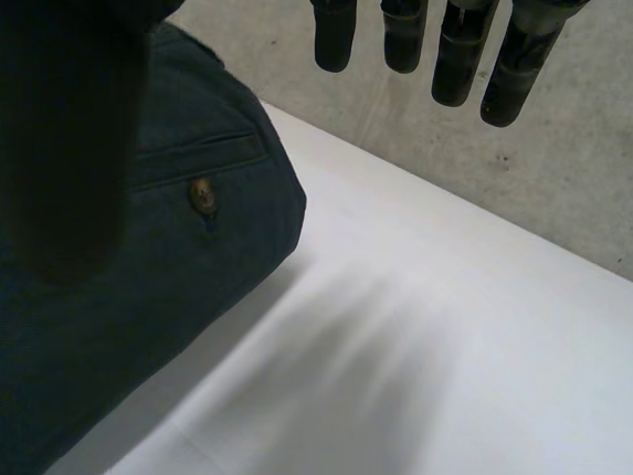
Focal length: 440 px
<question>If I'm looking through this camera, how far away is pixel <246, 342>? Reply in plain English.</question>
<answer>Looks like 246 mm.</answer>
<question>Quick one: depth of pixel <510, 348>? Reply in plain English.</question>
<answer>Pixel <510, 348> sits about 327 mm away.</answer>
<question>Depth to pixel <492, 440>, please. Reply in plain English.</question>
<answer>Looks like 244 mm.</answer>
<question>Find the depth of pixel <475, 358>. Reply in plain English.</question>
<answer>It's 302 mm away.</answer>
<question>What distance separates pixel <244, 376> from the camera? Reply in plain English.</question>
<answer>Looks like 224 mm.</answer>
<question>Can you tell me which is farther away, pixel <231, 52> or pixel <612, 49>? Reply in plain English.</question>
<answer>It would be pixel <231, 52>.</answer>
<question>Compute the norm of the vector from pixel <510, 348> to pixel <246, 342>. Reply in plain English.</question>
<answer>Just about 203 mm.</answer>
